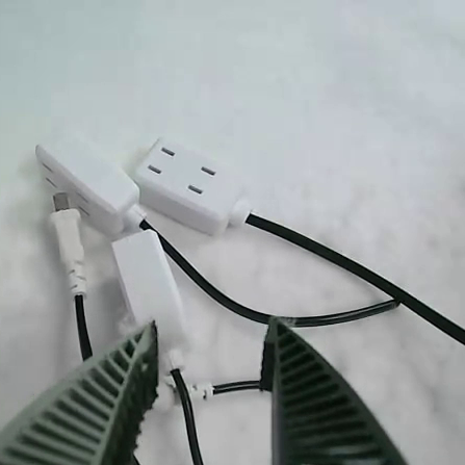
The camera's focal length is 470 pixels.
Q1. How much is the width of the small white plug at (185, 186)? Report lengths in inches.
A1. 1.1in

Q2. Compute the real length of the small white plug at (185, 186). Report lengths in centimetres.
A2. 4.9cm

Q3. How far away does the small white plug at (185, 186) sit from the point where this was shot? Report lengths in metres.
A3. 0.191m

